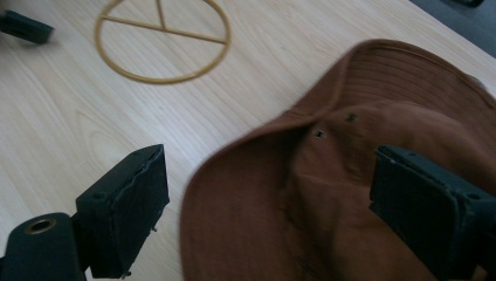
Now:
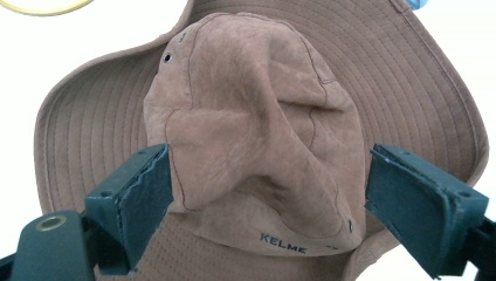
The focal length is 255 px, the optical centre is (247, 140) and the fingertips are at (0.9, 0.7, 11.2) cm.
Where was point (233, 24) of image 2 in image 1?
[419, 111]
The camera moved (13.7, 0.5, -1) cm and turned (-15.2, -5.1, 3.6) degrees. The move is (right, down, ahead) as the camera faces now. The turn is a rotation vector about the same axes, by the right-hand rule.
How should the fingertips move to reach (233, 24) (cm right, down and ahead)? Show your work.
Same point in image 1: (419, 111)
Lens distortion: small
With the camera's turn undone = (419, 111) rotated by (15.2, 5.1, -3.6) degrees = (465, 20)
Parallax in x = 465 - 233 = 232 px
Pixels from centre = 465 - 247 = 218 px
Depth = (focal length · move right - pixels from centre · move ahead) / parallax = (255 · 13.7 - 218 · (-1)) / 232 = (3493.5 - (-218)) / 232 = 3711.5 / 232 = 16.0 cm
Right of the camera = (x - centre x) · depth / focal length = (233 - 247) · 16.0 / 255 = -0.9 cm
Down from the camera = (y - centre y) · depth / focal length = (24 - 140) · 16.0 / 255 = -7.3 cm
From the fingertips = (right, down, depth) - fingertips = (-0.9, -7.3, 16.0) - (0.9, 0.7, 11.2) = (-1.8, -8.0, 4.8) cm
Between the fingers? no
